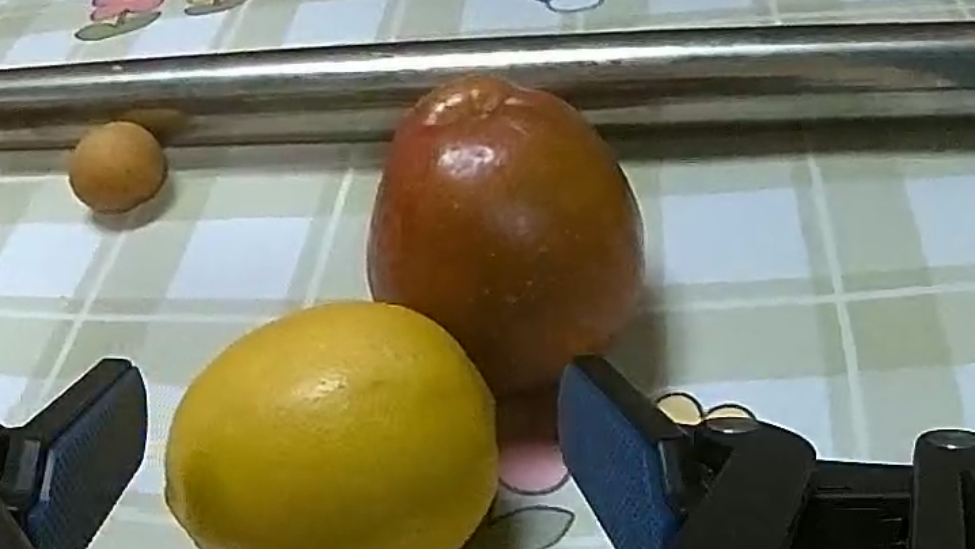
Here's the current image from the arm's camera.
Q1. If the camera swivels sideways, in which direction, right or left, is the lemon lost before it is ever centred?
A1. right

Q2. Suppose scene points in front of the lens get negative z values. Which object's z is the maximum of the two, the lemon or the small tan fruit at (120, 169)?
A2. the lemon

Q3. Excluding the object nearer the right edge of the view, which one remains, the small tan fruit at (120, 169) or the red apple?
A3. the small tan fruit

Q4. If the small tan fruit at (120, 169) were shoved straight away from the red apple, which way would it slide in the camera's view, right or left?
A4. left

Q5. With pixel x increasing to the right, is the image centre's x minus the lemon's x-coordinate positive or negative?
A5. positive

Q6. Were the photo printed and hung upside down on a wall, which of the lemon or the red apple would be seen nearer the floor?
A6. the red apple

